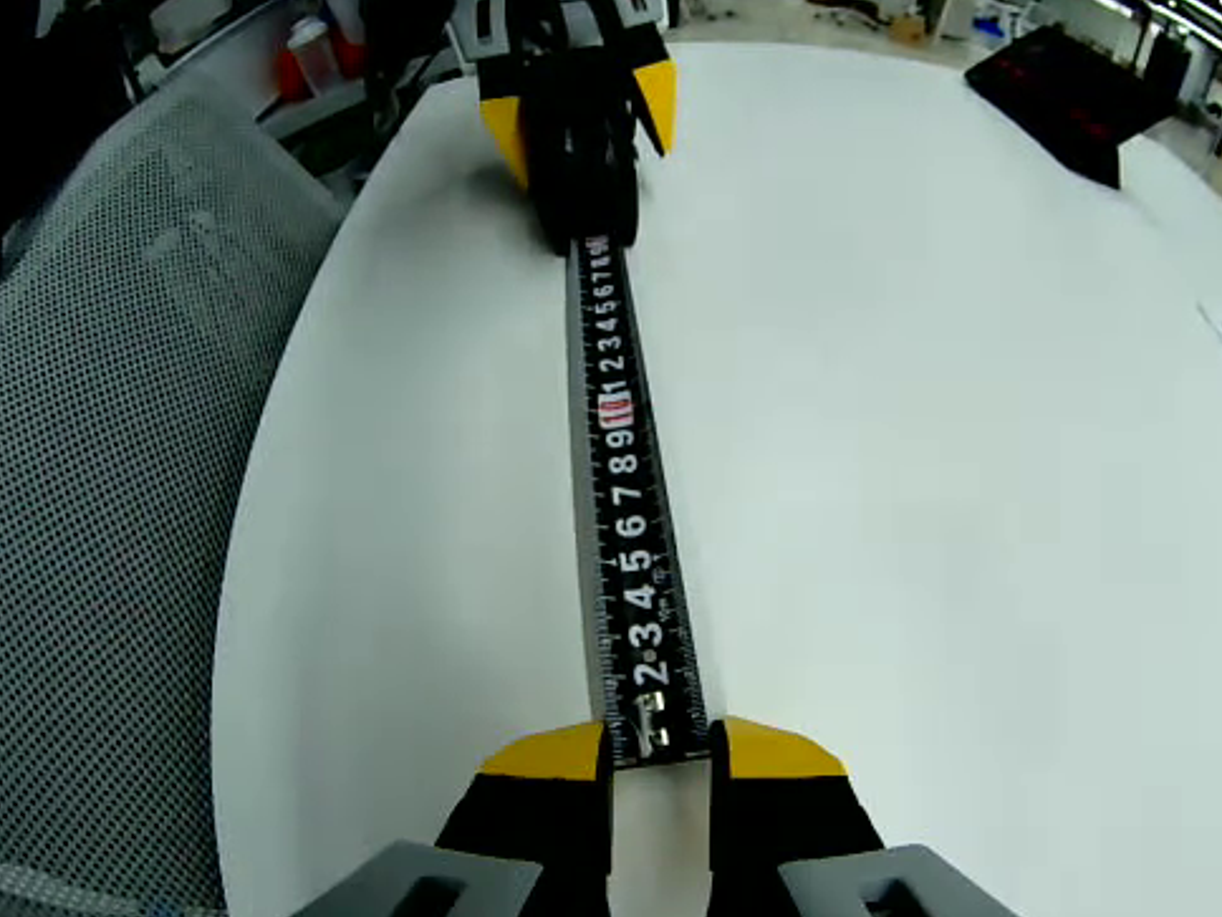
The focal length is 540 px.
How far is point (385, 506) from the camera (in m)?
0.158
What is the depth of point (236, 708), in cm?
11.9
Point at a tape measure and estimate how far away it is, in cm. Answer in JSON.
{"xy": [652, 711], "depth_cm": 11.6}
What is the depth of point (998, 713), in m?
0.119
